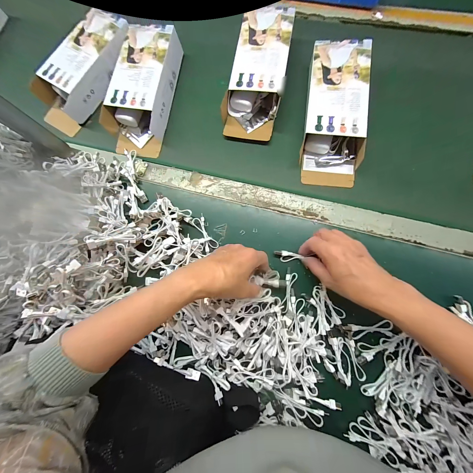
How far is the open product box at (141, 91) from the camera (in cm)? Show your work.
Endpoints: (154, 25), (123, 153)
Real span ≈ 26.1 cm
Span in pixels = √((154 − 123)² + (153 − 25)²) = 132 px
Focal length ≈ 200 px
Distance from the camera = focal length × real span ÷ span in pixels = 200 × 26.1 ÷ 132 = 39.5 cm
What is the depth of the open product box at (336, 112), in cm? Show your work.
Endpoints: (344, 39), (330, 186)
Real span ≈ 26.6 cm
Span in pixels = √((344 − 330)² + (186 − 39)²) = 148 px
Distance from the camera = focal length × real span ÷ span in pixels = 200 × 26.6 ÷ 148 = 35.9 cm
